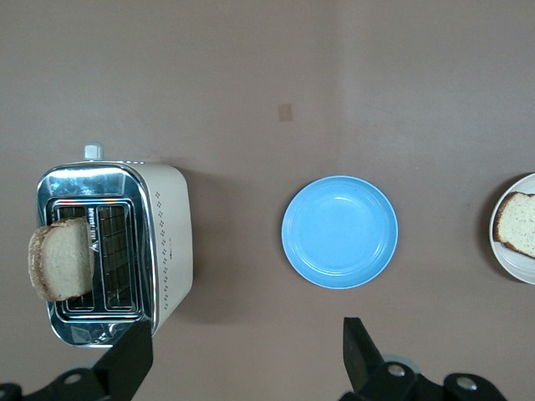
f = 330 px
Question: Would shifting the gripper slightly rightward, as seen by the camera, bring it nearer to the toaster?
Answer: no

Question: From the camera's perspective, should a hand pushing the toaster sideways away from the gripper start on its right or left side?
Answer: right

